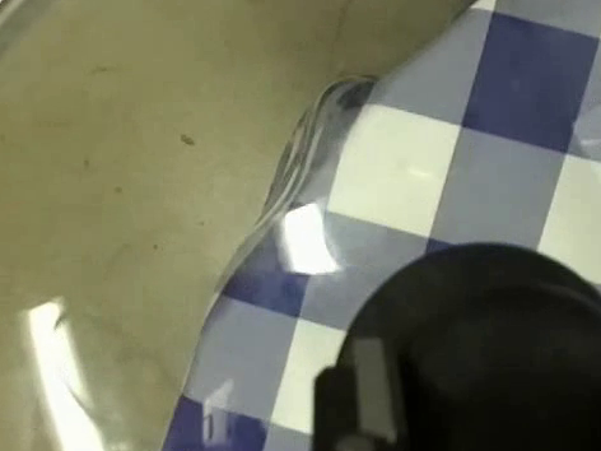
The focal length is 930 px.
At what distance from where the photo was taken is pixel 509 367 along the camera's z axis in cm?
15.5

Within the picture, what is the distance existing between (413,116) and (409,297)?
0.196 metres

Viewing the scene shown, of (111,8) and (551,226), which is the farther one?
(551,226)

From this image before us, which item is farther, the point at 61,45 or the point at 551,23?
the point at 551,23

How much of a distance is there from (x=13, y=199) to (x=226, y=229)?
0.049 metres

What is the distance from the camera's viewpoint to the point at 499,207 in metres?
0.354

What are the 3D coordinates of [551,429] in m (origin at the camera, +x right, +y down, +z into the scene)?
(0.042, 0.034, 0.153)

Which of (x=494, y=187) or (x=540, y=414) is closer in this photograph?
(x=540, y=414)

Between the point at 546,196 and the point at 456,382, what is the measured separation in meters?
0.211

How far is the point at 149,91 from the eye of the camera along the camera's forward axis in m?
0.221

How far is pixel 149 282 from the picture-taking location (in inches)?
9.02

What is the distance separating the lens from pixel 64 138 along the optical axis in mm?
219

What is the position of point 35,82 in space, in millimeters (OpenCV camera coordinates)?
(-59, -32, 215)

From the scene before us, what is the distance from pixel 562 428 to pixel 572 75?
0.221m

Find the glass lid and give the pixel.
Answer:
[93, 154]

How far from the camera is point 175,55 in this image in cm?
22.1

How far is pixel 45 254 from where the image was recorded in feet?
0.726

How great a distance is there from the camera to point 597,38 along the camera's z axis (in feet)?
1.130
